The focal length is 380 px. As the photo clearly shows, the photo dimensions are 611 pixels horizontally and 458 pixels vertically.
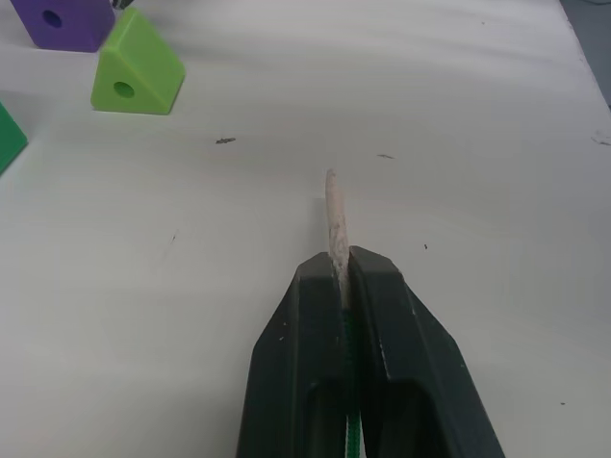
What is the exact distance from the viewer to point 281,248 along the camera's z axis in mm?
115

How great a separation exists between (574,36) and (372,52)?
0.365 feet

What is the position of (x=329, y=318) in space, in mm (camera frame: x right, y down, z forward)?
(4, 16, 67)

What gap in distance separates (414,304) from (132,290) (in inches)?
3.05

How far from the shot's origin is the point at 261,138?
0.143 m

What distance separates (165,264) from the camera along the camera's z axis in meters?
0.111

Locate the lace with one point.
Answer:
(336, 214)

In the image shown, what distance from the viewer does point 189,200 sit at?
12.5cm

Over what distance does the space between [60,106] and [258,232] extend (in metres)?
0.103

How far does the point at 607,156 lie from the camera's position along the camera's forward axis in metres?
0.144

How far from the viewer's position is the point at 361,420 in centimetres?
6.7

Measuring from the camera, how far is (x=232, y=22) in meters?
0.191

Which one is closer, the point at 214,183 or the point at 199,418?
the point at 199,418

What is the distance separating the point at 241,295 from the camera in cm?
10.6

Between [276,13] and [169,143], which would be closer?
[169,143]

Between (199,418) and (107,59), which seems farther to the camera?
(107,59)

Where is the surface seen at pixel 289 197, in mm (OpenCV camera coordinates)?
(-5, -10, 126)

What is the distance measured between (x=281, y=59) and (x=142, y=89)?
0.066 metres
